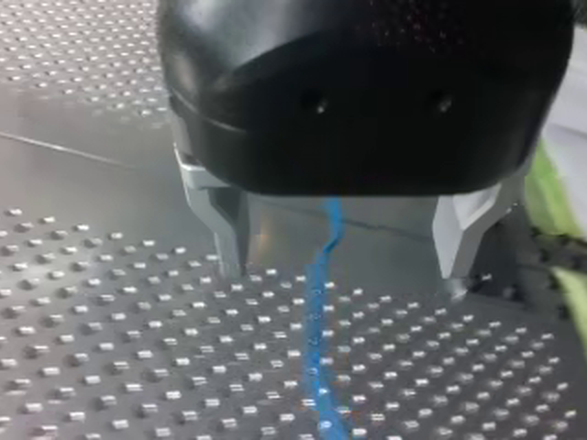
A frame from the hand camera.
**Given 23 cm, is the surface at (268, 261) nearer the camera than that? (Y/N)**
N

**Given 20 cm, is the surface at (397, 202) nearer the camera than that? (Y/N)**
N

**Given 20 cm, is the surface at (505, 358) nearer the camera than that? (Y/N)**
N

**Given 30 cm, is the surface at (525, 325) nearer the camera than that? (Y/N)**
N

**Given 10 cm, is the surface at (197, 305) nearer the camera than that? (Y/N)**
N

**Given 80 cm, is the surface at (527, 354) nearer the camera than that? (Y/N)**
Y

